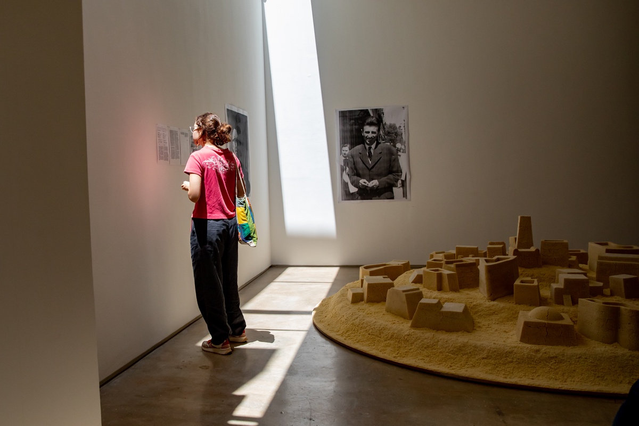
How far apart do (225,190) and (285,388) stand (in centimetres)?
178

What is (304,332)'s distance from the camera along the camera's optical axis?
16.8 feet

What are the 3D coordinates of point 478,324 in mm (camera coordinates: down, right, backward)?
(988, 1408, -4523)

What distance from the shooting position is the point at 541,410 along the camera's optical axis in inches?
129

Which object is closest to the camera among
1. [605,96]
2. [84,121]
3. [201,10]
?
[84,121]

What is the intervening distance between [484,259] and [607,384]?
5.74 feet

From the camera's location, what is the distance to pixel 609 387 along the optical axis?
11.6 feet

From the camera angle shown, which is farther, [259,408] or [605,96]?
[605,96]

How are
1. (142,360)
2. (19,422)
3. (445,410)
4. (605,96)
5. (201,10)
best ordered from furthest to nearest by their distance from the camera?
(605,96) > (201,10) > (142,360) > (445,410) > (19,422)

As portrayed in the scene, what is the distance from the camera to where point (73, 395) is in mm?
2096

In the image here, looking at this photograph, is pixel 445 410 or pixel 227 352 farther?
pixel 227 352

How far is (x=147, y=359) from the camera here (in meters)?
4.38

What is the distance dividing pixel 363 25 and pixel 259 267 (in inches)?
172

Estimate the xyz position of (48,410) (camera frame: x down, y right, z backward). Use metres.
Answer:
(0.75, -1.03, -1.95)

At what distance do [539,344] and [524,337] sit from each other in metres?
0.12

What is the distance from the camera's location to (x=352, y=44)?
338 inches

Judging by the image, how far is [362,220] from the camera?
873cm

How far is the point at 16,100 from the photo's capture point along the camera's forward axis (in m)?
1.79

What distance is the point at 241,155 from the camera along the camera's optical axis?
24.5 ft

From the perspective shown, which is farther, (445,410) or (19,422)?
(445,410)

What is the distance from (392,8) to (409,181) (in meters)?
2.85

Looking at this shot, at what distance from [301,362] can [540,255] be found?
2.84 metres

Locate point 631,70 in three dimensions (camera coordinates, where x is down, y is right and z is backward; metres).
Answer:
(-2.21, 4.84, -7.93)
